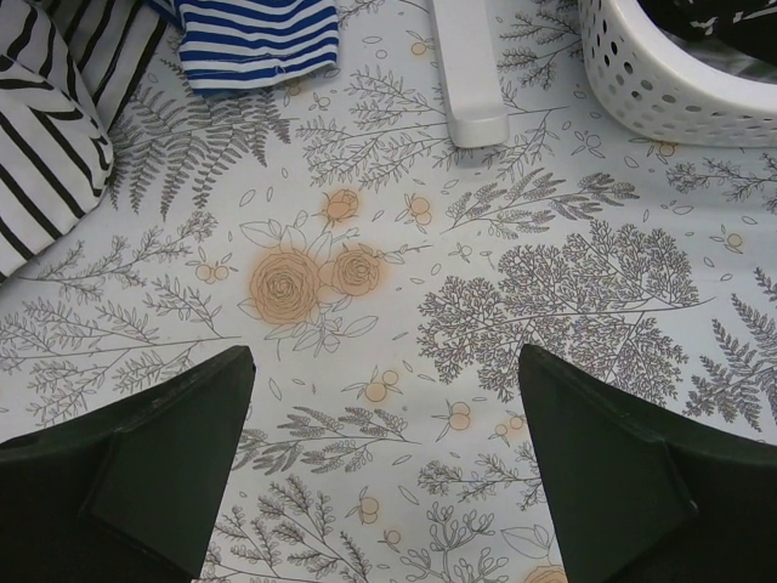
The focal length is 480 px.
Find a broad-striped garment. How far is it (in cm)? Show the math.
Location: (240, 43)
Endpoints: (180, 46), (338, 46)
Size in pixels = 338 − 180 = 158 px
Physical size ≈ 8.8 cm
Depth = focal length × physical size ÷ size in pixels = 480 × 8.8 ÷ 158 = 26.7 cm
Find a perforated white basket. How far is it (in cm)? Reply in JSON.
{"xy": [668, 96], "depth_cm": 20.8}
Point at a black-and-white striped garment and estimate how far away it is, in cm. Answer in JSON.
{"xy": [55, 146], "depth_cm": 26.2}
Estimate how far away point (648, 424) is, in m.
0.08
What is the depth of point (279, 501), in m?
0.26
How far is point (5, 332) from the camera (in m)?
0.27
